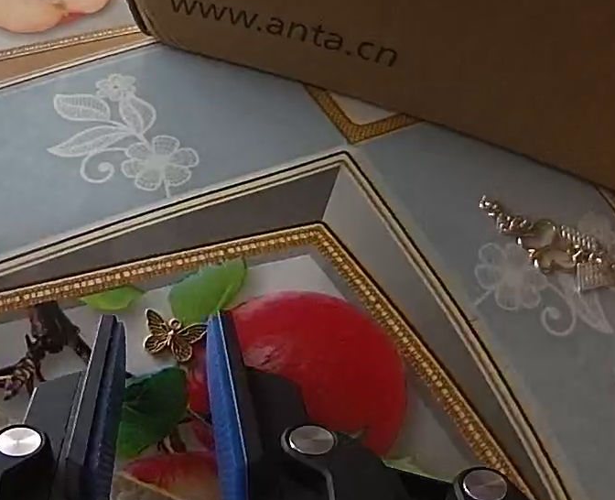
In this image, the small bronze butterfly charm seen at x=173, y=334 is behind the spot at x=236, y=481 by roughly 5.4 centimetres.
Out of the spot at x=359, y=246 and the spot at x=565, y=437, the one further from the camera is the spot at x=359, y=246.
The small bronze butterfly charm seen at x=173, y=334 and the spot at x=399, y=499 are 7.3 centimetres apart.
